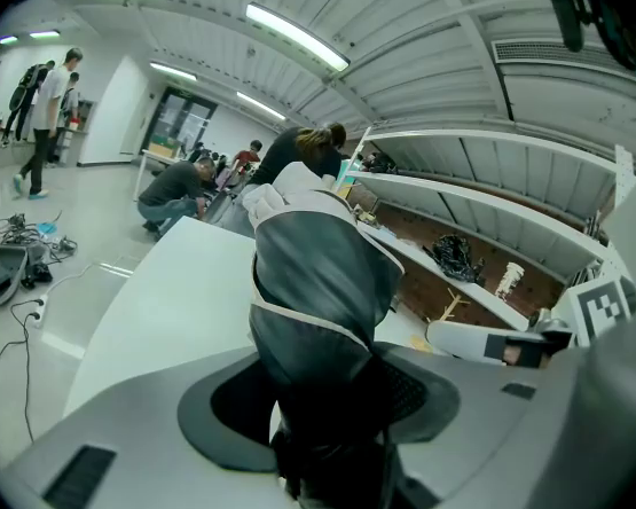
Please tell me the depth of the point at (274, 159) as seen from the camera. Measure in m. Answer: 0.751 m
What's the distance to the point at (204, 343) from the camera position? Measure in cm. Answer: 17.9 cm
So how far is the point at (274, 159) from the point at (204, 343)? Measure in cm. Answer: 80.4 cm
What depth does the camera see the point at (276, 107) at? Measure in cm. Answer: 330.4 cm
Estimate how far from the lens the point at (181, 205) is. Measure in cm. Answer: 133.6 cm
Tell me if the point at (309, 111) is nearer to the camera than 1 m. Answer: No
